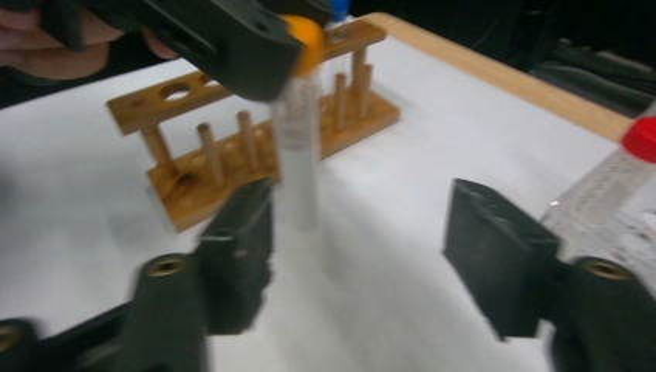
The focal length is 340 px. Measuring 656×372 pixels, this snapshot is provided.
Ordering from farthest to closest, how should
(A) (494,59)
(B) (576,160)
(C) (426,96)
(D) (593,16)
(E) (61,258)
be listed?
1. (D) (593,16)
2. (A) (494,59)
3. (C) (426,96)
4. (B) (576,160)
5. (E) (61,258)

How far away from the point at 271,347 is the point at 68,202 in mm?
216

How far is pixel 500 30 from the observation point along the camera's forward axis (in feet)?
4.497

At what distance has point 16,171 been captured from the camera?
0.305 meters

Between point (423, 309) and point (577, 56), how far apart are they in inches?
82.91

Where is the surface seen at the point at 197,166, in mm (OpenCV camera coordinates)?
(-112, -16, 288)

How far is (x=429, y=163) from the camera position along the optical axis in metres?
0.313

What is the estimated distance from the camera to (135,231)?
260 millimetres

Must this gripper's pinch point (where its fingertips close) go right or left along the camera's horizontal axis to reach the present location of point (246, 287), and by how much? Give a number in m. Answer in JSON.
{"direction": "left", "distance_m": 0.026}

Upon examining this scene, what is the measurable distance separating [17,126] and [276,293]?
344 mm

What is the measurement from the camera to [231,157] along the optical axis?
29.5 cm

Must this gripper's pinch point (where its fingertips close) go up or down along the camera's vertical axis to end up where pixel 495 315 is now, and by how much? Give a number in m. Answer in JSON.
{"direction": "down", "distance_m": 0.024}

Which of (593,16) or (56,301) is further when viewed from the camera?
(593,16)

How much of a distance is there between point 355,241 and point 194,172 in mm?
145

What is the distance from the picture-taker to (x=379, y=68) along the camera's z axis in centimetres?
43.3

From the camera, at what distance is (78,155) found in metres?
0.320

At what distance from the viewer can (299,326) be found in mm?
211

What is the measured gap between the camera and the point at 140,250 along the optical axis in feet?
0.814

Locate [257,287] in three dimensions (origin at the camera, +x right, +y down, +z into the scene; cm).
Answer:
(-1.7, 2.4, 8.0)

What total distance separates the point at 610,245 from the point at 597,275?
0.146 metres

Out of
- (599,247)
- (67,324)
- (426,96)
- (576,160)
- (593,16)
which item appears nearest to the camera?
(599,247)

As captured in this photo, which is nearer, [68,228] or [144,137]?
[144,137]

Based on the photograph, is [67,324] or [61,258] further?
[61,258]

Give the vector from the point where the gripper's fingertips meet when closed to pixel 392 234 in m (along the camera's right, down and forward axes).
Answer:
(0.041, 0.031, 0.146)

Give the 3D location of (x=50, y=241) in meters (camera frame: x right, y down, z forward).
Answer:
(-0.210, 0.042, 0.253)

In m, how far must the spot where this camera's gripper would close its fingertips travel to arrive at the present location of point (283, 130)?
0.035

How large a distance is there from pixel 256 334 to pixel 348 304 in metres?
0.061
